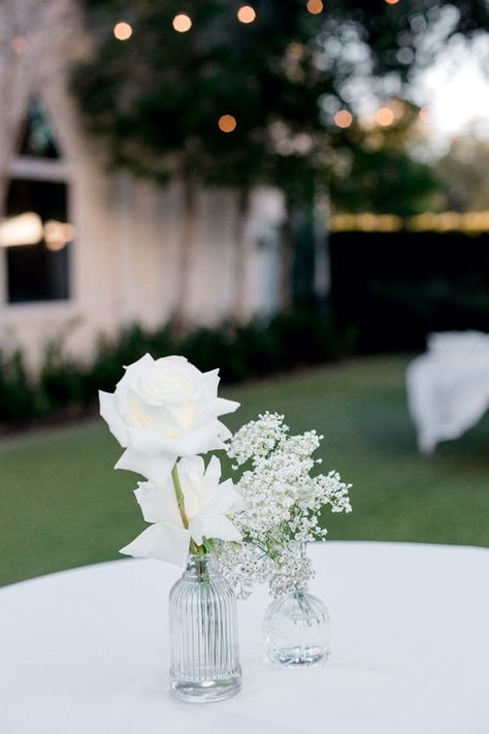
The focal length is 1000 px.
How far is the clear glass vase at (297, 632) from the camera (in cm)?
139.5
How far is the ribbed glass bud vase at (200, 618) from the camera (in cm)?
130.0
